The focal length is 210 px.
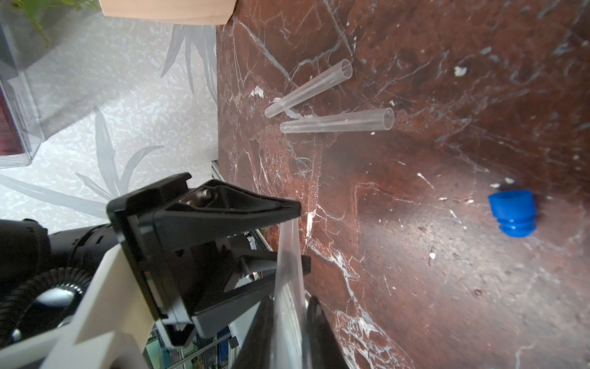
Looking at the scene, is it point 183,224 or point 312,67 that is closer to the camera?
point 183,224

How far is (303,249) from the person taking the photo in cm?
29.1

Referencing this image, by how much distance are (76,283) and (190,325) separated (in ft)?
0.242

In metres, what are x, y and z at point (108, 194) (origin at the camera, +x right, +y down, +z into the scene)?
(-0.465, 0.021, 0.536)

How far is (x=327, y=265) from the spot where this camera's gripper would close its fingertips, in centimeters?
16.9

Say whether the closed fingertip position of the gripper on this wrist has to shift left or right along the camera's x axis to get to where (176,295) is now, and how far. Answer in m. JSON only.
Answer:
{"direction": "left", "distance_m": 0.067}

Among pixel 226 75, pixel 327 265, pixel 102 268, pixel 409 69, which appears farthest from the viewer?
pixel 226 75

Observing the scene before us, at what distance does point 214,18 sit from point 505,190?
43.5 centimetres

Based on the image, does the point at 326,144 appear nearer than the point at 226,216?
No

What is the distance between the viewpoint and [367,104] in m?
0.176

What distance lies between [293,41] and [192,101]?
39.9 centimetres

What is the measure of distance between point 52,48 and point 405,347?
68.0 cm

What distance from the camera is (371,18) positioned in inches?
6.35

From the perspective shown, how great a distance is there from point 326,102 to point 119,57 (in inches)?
18.97

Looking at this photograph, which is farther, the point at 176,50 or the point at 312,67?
the point at 176,50

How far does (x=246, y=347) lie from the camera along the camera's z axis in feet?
0.215

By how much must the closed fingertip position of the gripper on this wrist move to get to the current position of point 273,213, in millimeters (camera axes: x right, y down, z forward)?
(-9, -35, 30)

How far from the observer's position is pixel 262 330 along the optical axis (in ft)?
0.245

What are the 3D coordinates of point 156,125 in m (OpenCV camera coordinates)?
(-0.332, -0.142, 0.525)

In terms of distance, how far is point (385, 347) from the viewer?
19.9 centimetres

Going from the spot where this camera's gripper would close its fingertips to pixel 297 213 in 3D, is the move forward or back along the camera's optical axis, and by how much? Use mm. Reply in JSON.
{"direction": "forward", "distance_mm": 35}

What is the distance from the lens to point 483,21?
0.111 metres

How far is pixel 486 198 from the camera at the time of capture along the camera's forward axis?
0.400 feet

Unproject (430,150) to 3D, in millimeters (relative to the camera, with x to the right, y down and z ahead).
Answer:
(98, -23, 142)

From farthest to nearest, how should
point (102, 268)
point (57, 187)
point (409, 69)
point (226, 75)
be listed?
point (57, 187)
point (226, 75)
point (409, 69)
point (102, 268)

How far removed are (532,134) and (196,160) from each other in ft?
2.135

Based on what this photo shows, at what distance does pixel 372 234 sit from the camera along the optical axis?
0.629 ft
